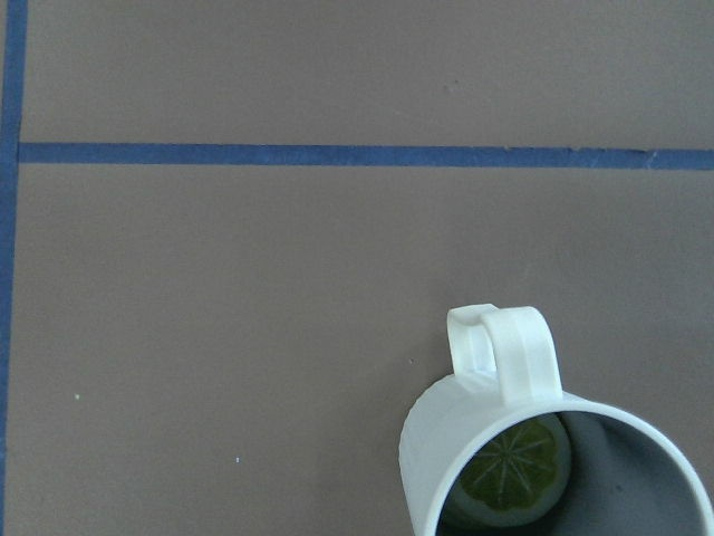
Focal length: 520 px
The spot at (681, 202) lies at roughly two hundred forty-eight millimetres from the camera.
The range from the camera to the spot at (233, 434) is two hundred thirty-eight millimetres.
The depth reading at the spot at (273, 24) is two hundred forty-eight millimetres.
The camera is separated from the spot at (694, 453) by two hundred forty-two millimetres.
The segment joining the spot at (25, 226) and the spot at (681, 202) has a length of three hundred ten millimetres.
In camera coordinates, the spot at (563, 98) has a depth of two hundred forty-nine millimetres.
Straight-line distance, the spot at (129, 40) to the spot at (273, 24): sixty-nine millimetres.
